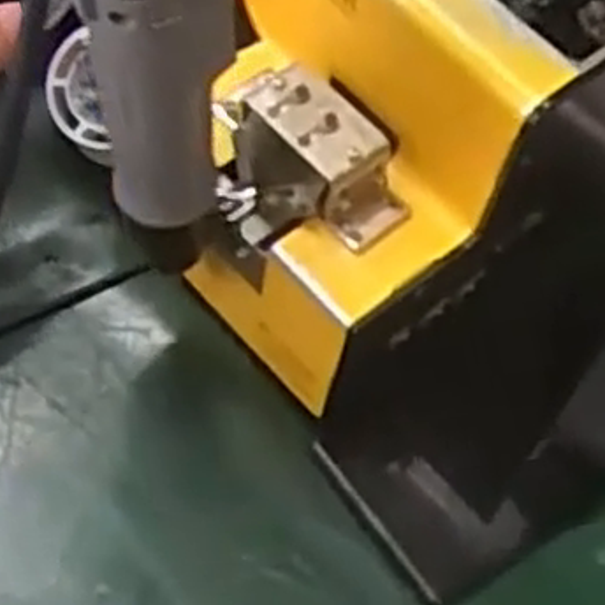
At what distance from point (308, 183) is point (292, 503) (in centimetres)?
11.9

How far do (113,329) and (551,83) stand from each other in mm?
195

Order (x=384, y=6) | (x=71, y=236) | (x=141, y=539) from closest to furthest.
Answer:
(x=384, y=6) → (x=141, y=539) → (x=71, y=236)

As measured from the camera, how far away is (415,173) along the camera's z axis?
0.434m

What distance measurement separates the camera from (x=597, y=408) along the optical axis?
2.437ft

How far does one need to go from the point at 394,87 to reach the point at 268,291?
0.263ft

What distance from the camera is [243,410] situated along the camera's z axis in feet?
1.592

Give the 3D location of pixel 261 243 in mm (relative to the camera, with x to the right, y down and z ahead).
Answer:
(-14, -20, 436)

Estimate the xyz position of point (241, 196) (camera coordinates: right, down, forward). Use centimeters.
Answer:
(-2.1, -3.6, 43.9)

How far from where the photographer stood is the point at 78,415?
473 millimetres

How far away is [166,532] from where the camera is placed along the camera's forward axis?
0.457 meters

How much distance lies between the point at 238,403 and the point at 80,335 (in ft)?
0.217

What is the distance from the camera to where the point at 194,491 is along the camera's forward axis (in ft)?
1.529

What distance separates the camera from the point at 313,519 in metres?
0.463

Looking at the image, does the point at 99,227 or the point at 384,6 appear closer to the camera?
the point at 384,6

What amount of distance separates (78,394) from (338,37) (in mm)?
161

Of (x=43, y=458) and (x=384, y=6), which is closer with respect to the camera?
(x=384, y=6)

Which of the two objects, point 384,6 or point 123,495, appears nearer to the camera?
point 384,6

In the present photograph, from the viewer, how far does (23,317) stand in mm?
490

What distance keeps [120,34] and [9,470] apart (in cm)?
19.2

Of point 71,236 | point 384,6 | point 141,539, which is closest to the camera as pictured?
point 384,6

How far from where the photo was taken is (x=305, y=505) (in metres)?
0.465

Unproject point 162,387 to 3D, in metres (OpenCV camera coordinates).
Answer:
(-0.053, 0.032, 0.486)
